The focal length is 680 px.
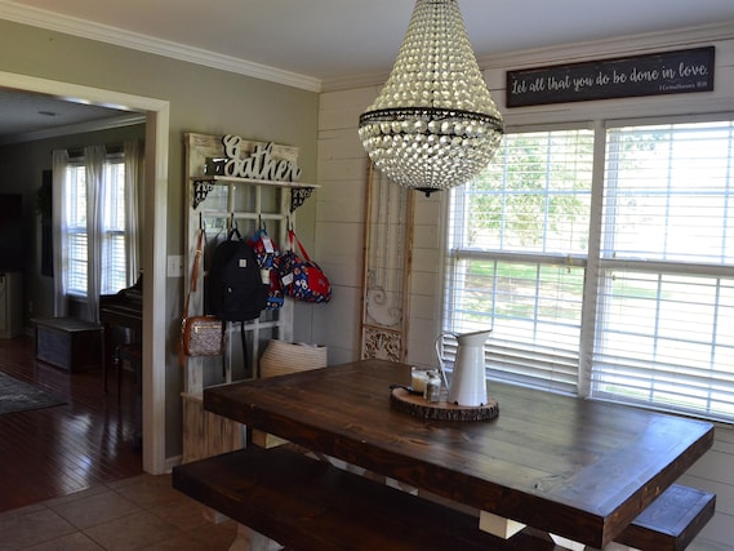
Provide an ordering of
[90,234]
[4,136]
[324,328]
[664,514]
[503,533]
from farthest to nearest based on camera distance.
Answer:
[4,136] > [90,234] > [324,328] > [664,514] > [503,533]

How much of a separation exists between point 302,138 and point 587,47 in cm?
189

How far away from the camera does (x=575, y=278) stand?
343cm

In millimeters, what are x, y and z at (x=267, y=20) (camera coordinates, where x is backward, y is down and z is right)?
(-3173, -1188, -462)

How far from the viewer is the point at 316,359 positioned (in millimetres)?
4138

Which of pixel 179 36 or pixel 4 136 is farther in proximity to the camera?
pixel 4 136

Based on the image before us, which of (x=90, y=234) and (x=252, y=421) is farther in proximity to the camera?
(x=90, y=234)

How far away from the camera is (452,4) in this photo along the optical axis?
221cm

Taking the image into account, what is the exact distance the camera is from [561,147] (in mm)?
3463

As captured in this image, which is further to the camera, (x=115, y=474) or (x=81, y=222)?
(x=81, y=222)

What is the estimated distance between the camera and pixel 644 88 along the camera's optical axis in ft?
10.4

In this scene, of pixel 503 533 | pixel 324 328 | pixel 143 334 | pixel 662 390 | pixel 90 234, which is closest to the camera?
pixel 503 533

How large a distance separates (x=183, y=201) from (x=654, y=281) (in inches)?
98.5

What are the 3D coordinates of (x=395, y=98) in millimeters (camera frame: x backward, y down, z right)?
(-2130, -553, 89)

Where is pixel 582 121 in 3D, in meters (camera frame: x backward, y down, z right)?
(-3.38, -0.77, 1.07)

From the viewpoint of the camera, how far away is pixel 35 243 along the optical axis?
8.10m

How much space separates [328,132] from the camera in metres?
4.48

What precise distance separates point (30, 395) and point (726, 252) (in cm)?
501

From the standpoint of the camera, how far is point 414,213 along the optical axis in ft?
13.2

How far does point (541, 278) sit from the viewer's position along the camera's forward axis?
11.6ft

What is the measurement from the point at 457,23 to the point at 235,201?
7.15 ft

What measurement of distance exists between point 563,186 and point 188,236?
203 centimetres

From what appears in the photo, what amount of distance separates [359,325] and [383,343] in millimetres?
238
